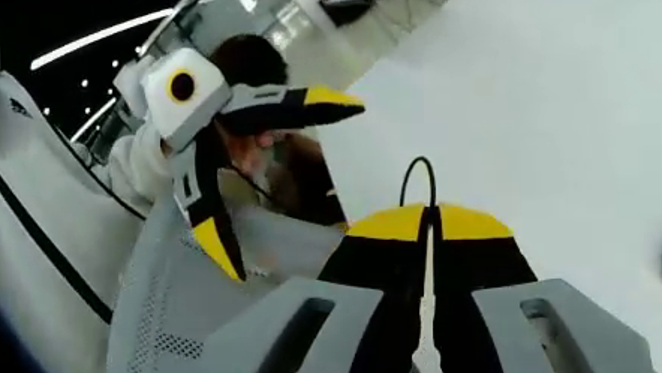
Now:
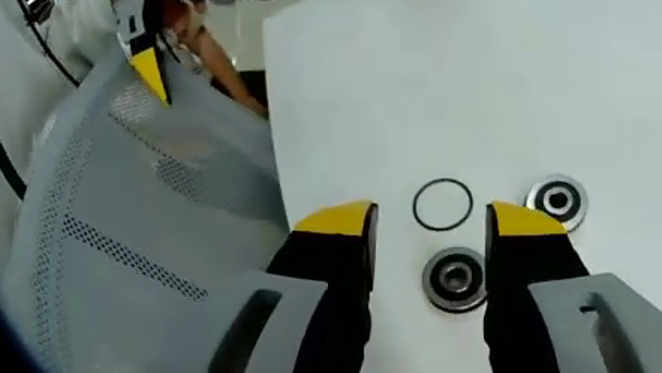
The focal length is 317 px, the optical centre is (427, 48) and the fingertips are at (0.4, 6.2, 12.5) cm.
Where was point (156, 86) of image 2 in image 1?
[222, 262]
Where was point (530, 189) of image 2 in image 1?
out of view
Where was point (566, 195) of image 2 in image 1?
out of view
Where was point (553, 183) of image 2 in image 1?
out of view
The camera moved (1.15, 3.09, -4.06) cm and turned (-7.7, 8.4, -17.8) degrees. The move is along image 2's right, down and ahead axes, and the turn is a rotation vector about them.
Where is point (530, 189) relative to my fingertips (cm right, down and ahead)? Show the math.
Same point in image 1: out of view, so can't triangulate
Estimated depth ≈ 18.7 cm
Right of the camera ≈ 6.8 cm
Down from the camera ≈ 9.3 cm
From the fingertips = (right, down, depth) − fingertips = (6.8, 9.3, 18.7) − (0.4, 6.2, 12.5) = (6.4, 3.1, 6.2) cm
Would the fingertips close on that exact spot? no
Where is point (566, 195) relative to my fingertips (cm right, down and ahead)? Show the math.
Same point in image 1: out of view, so can't triangulate
Estimated depth ≈ 17.4 cm
Right of the camera ≈ 8.9 cm
Down from the camera ≈ 9.4 cm
From the fingertips = (right, down, depth) − fingertips = (8.9, 9.4, 17.4) − (0.4, 6.2, 12.5) = (8.5, 3.2, 4.9) cm
Would the fingertips close on that exact spot? no
